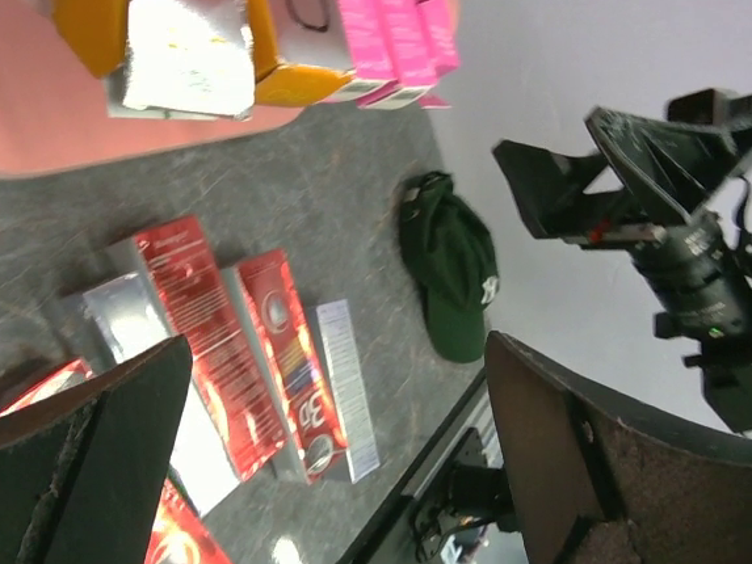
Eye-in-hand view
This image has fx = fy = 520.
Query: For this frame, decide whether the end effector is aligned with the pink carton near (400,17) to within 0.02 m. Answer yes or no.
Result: No.
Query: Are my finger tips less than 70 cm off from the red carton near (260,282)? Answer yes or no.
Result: Yes.
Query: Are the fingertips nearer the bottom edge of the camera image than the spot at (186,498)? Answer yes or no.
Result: No.
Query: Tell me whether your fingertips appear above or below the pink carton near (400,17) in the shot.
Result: Below.
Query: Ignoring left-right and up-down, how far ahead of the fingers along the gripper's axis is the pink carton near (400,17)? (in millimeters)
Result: Around 195 mm.
